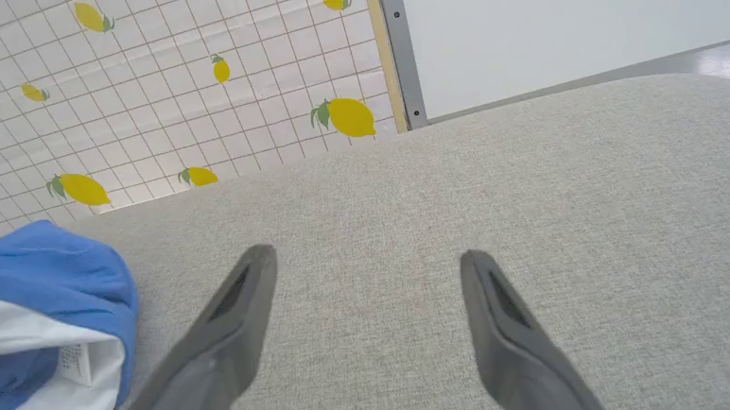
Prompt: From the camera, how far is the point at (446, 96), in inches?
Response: Around 43.1 inches

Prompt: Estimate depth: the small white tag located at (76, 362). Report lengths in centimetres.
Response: Around 21.6 centimetres

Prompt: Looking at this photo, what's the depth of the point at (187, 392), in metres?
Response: Around 0.070 metres

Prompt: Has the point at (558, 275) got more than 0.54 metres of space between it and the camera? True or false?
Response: False

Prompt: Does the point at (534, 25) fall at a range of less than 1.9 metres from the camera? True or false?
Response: True

